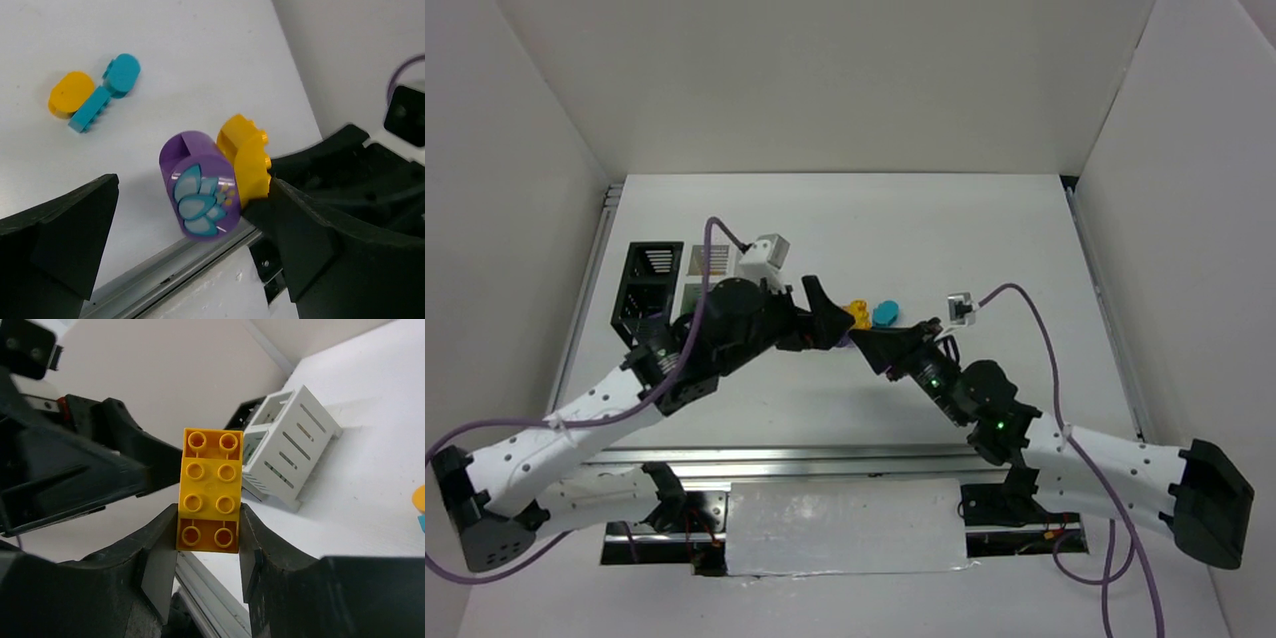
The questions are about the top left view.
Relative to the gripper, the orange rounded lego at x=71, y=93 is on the left.
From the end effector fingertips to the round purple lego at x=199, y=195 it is 8 millimeters.
